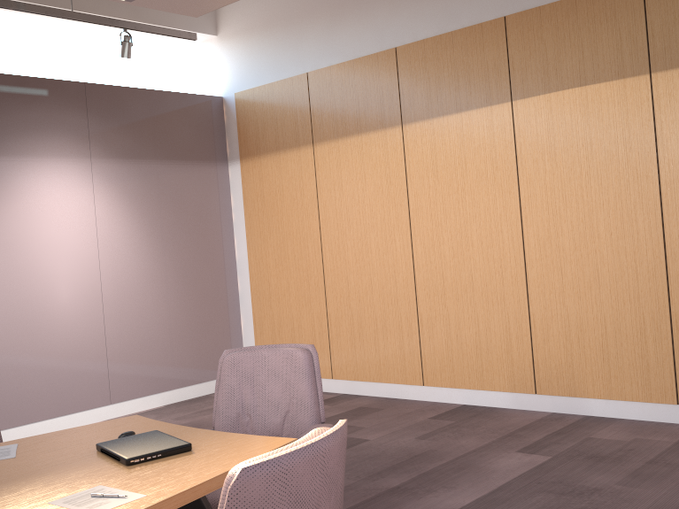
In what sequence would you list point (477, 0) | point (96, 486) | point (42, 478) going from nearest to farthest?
point (96, 486) < point (42, 478) < point (477, 0)

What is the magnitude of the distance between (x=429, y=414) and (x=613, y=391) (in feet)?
4.72

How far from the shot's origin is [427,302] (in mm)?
6626

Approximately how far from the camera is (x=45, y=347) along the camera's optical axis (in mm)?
6809

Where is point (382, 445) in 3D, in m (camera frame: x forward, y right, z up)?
(5.41, 0.30, -1.31)

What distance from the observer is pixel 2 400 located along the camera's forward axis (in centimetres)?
653

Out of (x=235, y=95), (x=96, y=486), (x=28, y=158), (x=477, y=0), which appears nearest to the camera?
(x=96, y=486)

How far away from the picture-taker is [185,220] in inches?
311

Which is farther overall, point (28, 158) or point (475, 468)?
point (28, 158)

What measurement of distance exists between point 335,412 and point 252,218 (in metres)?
2.40

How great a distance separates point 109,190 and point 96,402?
1.90m

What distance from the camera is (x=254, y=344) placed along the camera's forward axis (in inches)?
324

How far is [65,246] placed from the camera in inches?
275

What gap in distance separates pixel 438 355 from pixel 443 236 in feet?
3.29

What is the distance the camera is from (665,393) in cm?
528

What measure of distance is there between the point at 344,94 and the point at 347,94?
0.10ft

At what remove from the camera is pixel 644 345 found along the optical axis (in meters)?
5.35

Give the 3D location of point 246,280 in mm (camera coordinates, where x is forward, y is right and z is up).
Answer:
(8237, -962, -265)

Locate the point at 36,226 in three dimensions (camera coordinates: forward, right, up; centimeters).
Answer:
(680, -256, 24)

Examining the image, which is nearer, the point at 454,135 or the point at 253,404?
the point at 253,404

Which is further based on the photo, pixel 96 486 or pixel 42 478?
pixel 42 478

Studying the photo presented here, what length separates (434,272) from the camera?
655cm

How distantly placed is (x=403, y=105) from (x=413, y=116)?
149mm
